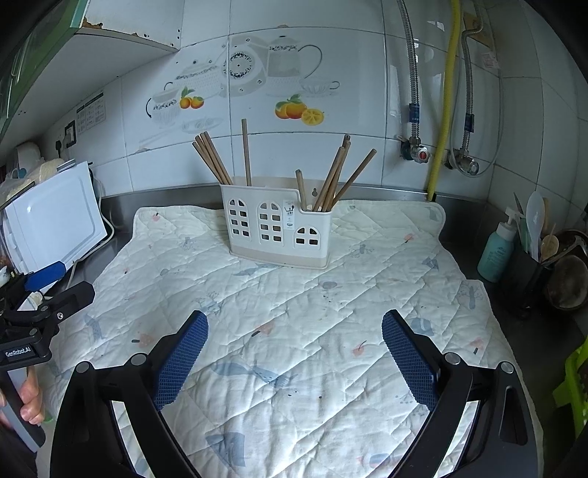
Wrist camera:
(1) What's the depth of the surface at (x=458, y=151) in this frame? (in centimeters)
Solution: roughly 36.4 cm
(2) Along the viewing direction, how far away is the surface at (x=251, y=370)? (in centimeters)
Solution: roughly 22.9 cm
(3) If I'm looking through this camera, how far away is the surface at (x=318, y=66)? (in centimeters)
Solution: roughly 33.9 cm
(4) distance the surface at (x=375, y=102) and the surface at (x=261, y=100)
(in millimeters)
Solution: roughly 232 mm
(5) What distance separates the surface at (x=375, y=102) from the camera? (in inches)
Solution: roughly 14.5 in
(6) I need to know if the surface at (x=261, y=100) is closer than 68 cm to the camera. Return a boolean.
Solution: true
